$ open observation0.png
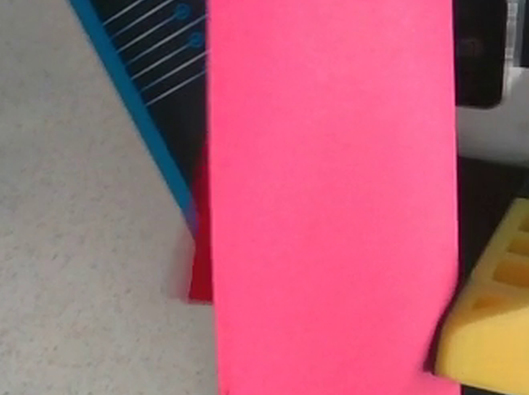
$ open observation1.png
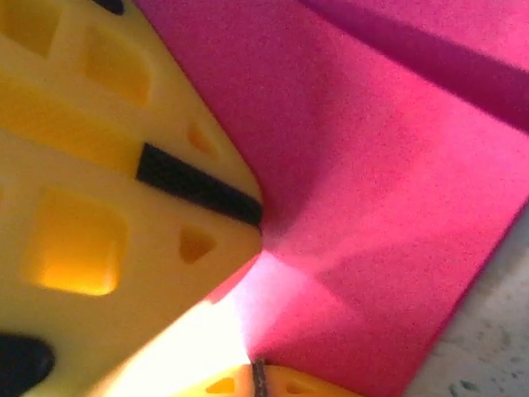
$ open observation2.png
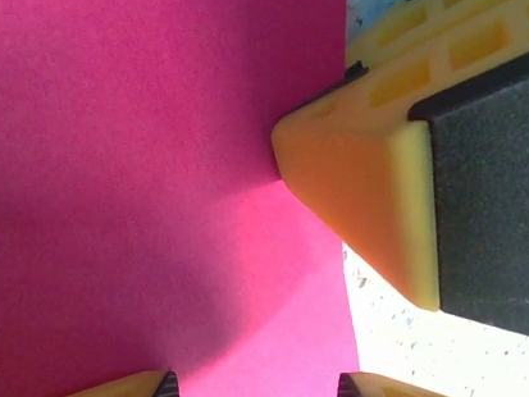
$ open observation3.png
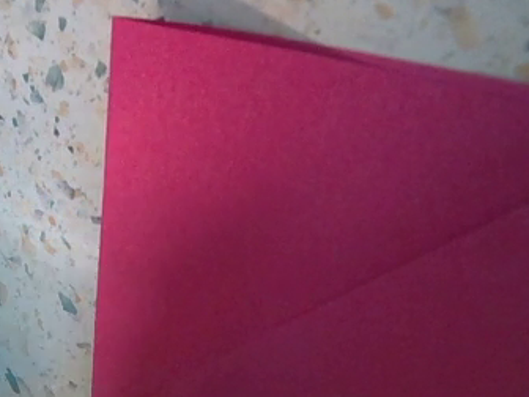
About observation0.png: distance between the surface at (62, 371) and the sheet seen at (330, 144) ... 14.2 inches
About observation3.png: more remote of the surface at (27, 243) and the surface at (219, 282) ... The surface at (27, 243)
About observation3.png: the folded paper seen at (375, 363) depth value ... 2.6 inches
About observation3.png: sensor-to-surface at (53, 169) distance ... 3.6 inches
